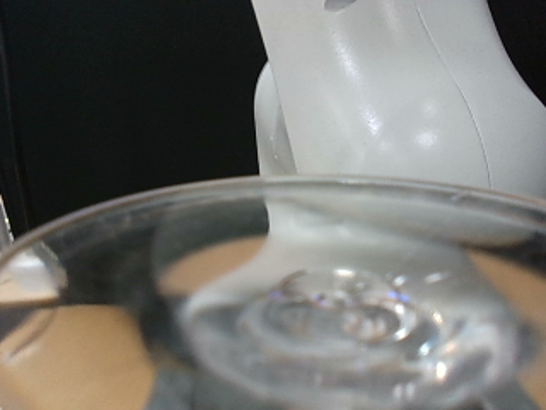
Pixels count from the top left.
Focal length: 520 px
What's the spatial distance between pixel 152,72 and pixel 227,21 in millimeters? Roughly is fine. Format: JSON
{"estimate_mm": 105}
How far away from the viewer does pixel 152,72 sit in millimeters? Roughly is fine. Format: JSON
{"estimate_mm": 608}
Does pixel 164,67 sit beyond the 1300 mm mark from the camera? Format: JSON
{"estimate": false}
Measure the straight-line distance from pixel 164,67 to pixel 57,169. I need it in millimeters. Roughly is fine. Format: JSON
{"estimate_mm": 188}
